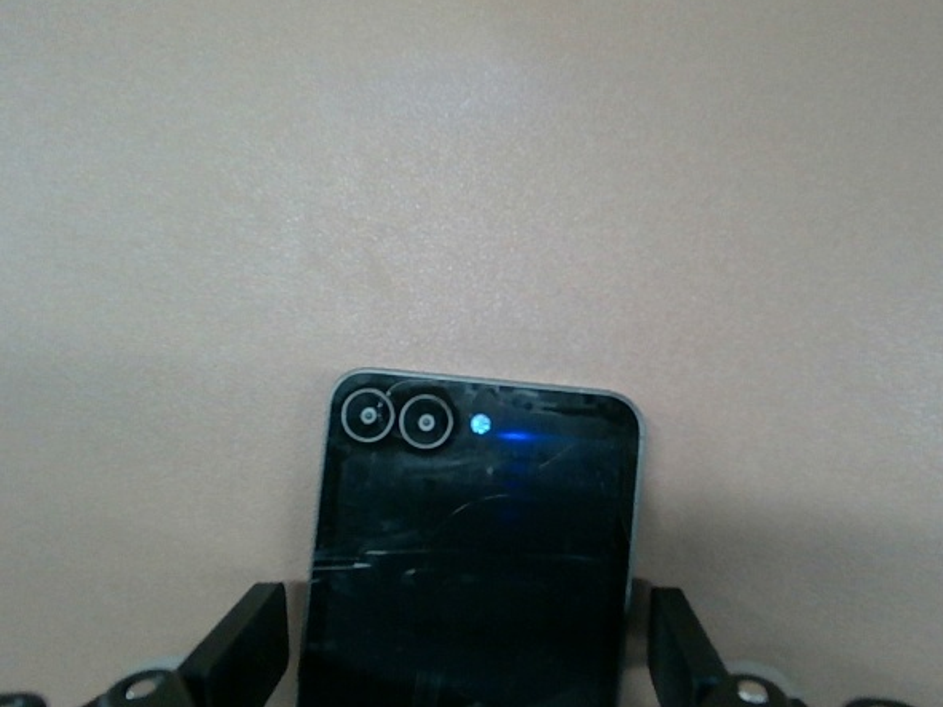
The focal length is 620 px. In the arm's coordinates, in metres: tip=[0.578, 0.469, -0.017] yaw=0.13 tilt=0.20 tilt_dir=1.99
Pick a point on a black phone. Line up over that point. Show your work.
Black phone: pixel (466, 559)
Going straight down, the gripper lands at: (474, 602)
Gap right in the image ≈ 0.002 m
Gap up in the image ≈ 0.016 m
Image right, in the arm's axes = (cos(yaw), sin(yaw)) = (cos(0.13), sin(0.13)) = (0.992, 0.130)
Image up, in the arm's axes = (-sin(yaw), cos(yaw)) = (-0.130, 0.992)
Move = gap right * image right + gap up * image up = 0.002 * (0.992, 0.130) + 0.016 * (-0.130, 0.992) = (0.000, 0.016) m
Target = tip + move = (0.578, 0.469) + (0.000, 0.016) = (0.578, 0.485) m
Distance to move = sqrt(0.000^2 + 0.016^2) = 0.016 m
Already lined up (within 0.02 m)? 0.016 < 0.02, so yes
